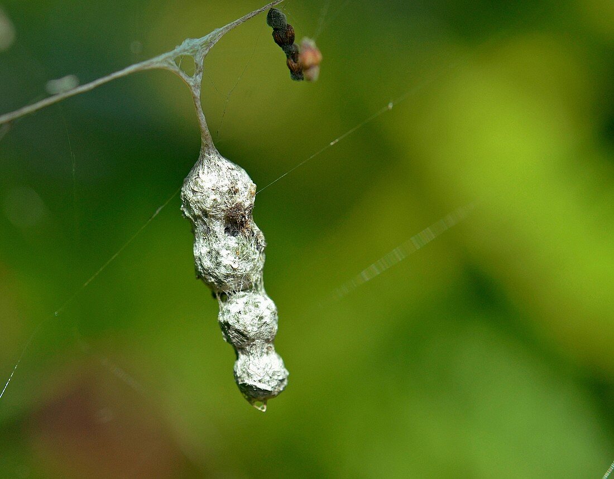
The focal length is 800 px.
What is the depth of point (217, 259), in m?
0.090
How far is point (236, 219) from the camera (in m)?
0.092
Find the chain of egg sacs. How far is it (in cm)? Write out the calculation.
Location: (234, 270)
Endpoints: (205, 148), (264, 410)
Span in the image = sqrt((264 - 205)^2 + (410 - 148)^2) = 269 px
Physical span ≈ 3.1 cm
Depth = focal length * physical span / span in the image = 800 * 3.1 / 269 = 9.2 cm
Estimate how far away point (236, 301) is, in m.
0.093
